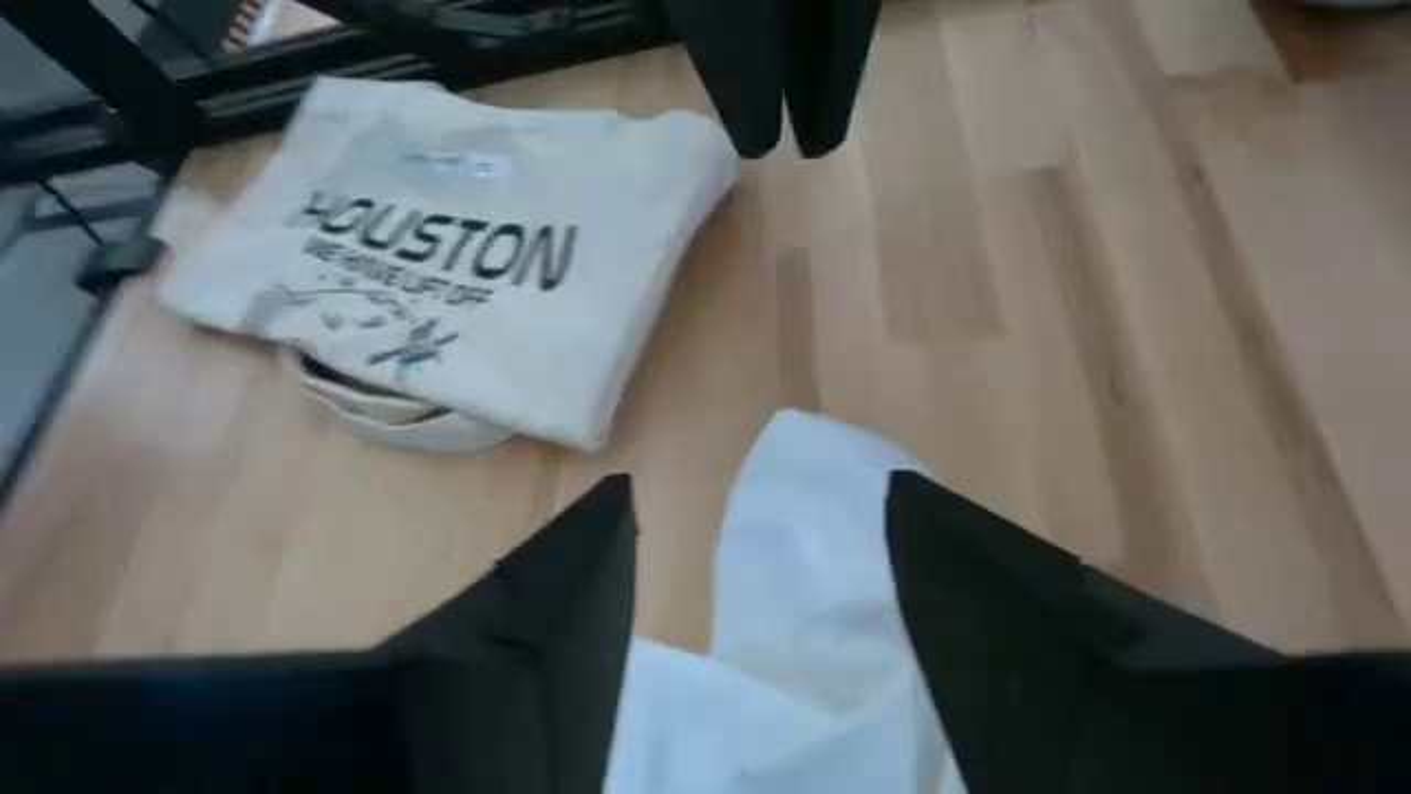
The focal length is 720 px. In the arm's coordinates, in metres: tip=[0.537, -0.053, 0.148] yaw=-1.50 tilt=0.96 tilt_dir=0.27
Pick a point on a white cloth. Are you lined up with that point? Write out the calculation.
White cloth: pixel (448, 243)
Spot straight below the gripper: (848, 663)
Error right in the image ≈ -0.174 m
Error up in the image ≈ 0.210 m
Image right, in the arm's axes = (cos(yaw), sin(yaw)) = (cos(-1.50), sin(-1.50)) = (0.071, -0.997)
Image up, in the arm's axes = (-sin(yaw), cos(yaw)) = (0.997, 0.071)
Move = error right · image right + error up · image up = -0.174 · (0.071, -0.997) + 0.210 · (0.997, 0.071) = (0.197, 0.188) m
New position = tip + move = (0.537, -0.053) + (0.197, 0.188) = (0.734, 0.135) m
Distance to move = √(0.197² + 0.188²) = 0.272 m
Lined up (within 0.02 m)? 0.272 ≥ 0.02, so no
